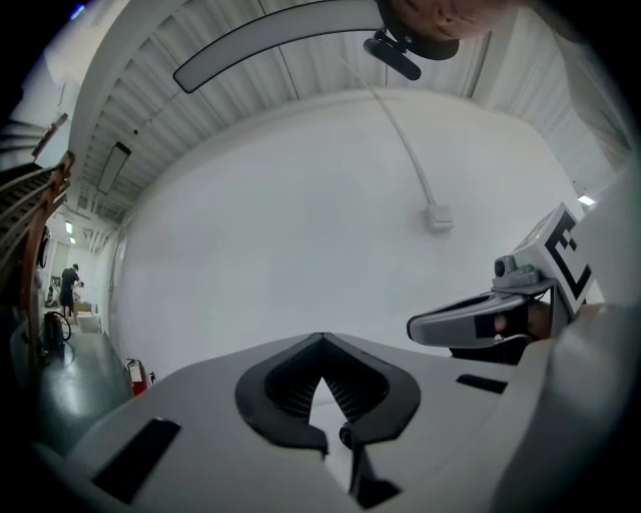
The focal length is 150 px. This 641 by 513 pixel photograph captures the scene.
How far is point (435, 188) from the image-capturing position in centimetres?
48.9

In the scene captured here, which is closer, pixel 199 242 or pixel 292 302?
pixel 292 302

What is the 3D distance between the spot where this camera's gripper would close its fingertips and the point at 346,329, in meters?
0.388

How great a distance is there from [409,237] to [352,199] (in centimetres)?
25.1

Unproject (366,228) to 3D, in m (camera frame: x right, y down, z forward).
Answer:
(0.159, -0.101, 0.513)

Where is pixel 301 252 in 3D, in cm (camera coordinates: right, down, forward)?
(-6.7, -1.7, 54.3)

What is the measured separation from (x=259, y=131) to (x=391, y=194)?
3.227ft

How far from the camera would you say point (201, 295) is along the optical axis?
60.9 cm

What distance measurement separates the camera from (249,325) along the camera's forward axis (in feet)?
1.714

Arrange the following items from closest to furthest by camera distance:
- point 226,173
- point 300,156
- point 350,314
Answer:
point 350,314
point 300,156
point 226,173

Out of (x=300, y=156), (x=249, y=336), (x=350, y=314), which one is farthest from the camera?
(x=300, y=156)

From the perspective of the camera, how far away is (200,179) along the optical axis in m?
0.847

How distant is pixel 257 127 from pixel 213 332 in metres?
1.314

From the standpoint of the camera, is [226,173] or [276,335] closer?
[276,335]

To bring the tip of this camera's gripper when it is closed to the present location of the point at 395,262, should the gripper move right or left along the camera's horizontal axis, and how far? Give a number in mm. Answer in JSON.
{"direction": "right", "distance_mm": 236}

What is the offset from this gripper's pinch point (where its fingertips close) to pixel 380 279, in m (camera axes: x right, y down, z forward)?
(0.183, 0.015, 0.355)

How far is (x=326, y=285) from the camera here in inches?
19.57

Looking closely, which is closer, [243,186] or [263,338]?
[263,338]

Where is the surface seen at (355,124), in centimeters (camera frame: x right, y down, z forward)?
(18.8, -72.5, 65.6)

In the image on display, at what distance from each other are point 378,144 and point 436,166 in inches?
11.17

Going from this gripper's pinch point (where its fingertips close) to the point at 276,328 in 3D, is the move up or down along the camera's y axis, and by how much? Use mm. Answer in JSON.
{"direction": "down", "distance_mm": 197}

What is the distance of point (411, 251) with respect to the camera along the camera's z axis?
461 millimetres

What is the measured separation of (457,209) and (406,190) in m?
0.219

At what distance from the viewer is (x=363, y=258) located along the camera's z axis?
49.2 centimetres

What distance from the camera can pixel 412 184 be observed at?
51.3 cm

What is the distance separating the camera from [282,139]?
0.737 meters

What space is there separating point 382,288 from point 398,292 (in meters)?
0.053
